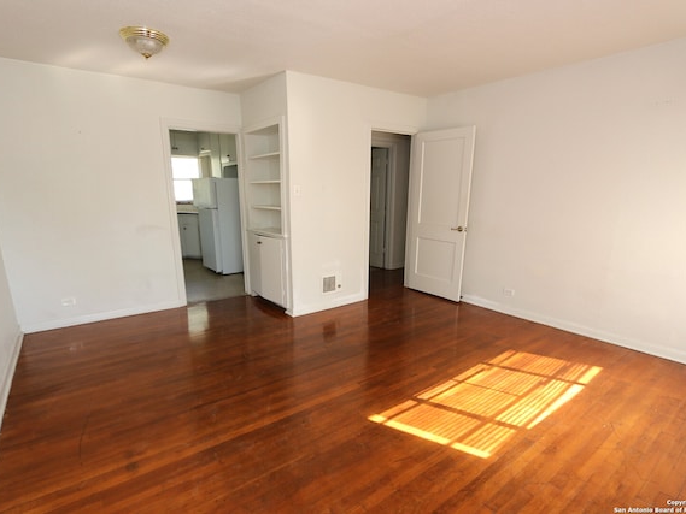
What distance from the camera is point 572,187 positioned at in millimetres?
3348

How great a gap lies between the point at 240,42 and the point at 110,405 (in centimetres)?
270

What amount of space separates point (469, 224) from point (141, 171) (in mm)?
3671

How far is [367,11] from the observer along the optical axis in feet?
7.17

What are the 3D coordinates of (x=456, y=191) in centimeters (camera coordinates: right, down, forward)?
(130, -75, 412)

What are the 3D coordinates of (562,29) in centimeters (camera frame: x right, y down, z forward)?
(152, -158, 250)

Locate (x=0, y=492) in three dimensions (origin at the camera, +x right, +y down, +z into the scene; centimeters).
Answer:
(-157, 108, 157)

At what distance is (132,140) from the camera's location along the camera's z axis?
3.52m

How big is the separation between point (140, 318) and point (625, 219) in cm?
470

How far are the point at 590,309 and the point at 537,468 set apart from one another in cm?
212

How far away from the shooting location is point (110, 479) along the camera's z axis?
1656mm

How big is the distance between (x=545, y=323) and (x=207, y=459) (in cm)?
333

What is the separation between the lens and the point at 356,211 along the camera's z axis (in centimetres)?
412

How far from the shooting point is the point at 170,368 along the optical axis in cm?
269

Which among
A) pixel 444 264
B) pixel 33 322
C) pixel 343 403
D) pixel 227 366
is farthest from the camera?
pixel 444 264

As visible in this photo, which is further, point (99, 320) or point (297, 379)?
point (99, 320)

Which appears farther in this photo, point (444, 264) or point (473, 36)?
point (444, 264)

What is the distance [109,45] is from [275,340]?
2717mm

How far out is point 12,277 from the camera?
313 centimetres

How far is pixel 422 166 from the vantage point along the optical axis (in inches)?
174

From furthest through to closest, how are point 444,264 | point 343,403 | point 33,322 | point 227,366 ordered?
point 444,264
point 33,322
point 227,366
point 343,403

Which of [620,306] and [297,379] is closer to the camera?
[297,379]

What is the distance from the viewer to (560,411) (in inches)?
89.4
